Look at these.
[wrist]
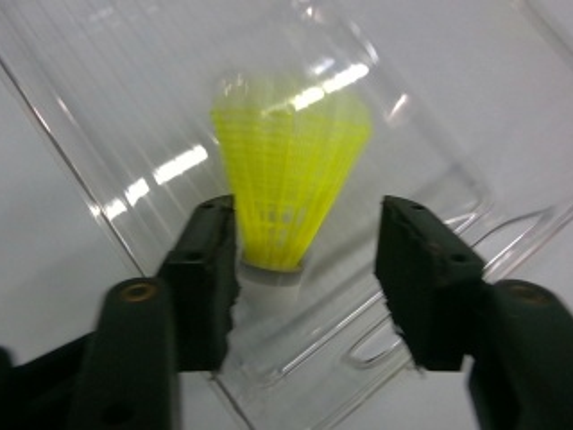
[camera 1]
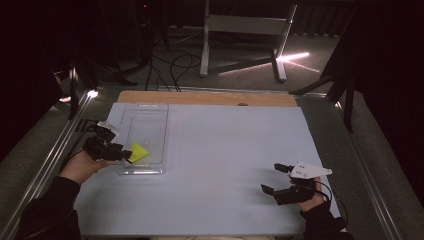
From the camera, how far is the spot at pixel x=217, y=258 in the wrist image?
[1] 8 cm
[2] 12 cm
1
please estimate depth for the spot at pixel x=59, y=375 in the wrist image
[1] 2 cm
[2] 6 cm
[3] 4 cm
2
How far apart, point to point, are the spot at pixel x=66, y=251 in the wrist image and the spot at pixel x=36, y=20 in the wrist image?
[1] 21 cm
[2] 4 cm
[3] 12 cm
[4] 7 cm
3
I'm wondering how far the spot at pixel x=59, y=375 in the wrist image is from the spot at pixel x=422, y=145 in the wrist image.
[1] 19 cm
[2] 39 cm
1
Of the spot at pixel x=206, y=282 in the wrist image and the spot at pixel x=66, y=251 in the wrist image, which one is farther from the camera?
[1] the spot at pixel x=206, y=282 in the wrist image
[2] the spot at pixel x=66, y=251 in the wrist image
2
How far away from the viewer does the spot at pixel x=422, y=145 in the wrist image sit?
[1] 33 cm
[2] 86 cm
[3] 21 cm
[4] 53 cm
3
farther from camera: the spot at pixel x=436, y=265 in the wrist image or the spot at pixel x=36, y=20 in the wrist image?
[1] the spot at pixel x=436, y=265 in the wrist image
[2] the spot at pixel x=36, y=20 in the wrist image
2
